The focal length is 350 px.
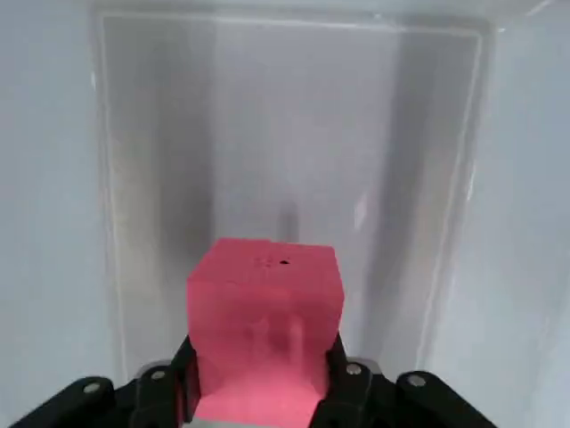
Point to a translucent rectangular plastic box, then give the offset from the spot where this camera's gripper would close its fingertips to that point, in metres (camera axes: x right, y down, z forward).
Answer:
(285, 107), offset (0.008, -0.115, 0.038)

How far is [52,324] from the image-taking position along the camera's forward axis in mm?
244

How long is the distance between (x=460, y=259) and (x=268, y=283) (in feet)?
0.455

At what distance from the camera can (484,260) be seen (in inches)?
7.87

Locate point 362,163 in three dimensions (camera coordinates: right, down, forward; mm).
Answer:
(44, -30, 198)

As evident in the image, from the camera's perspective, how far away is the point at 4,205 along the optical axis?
224 mm

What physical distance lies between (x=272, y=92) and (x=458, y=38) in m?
0.100

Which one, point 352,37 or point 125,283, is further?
point 125,283

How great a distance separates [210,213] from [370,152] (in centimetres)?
10.2

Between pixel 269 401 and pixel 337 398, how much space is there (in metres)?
0.047

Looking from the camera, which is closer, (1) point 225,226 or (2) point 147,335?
(1) point 225,226

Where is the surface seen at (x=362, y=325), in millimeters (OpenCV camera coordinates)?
(50, 72, 225)

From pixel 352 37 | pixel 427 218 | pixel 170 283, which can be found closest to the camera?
pixel 352 37

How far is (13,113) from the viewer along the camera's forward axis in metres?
0.208

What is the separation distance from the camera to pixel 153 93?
0.197 meters

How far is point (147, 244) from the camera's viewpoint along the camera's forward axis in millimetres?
222

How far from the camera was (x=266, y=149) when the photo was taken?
0.658 ft

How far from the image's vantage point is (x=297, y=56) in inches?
7.34
